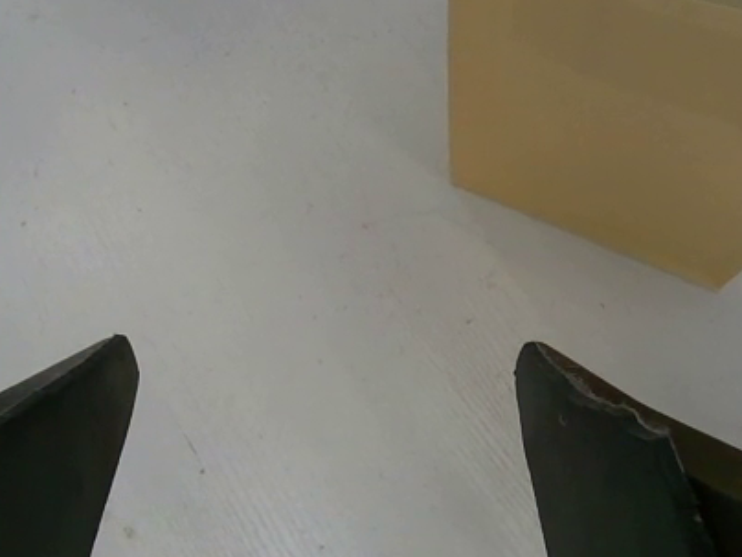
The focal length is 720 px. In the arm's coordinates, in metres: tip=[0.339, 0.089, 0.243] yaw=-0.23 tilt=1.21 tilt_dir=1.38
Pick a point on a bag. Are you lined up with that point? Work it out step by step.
Bag: at (674, 111)
Going straight down, the gripper lands at: (388, 451)
Gap right in the picture ≈ 0.106 m
Gap up in the picture ≈ 0.098 m
Picture right, in the arm's axes = (cos(yaw), sin(yaw)) = (cos(-0.23), sin(-0.23)) = (0.974, -0.228)
Picture up, in the arm's axes = (-sin(yaw), cos(yaw)) = (0.228, 0.974)
Move = gap right * picture right + gap up * picture up = 0.106 * (0.974, -0.228) + 0.098 * (0.228, 0.974) = (0.126, 0.071) m
Target = tip + move = (0.339, 0.089) + (0.126, 0.071) = (0.465, 0.160) m
Length of the move = sqrt(0.126^2 + 0.071^2) = 0.145 m
Lined up (within 0.02 m)? 0.145 >= 0.02, so no
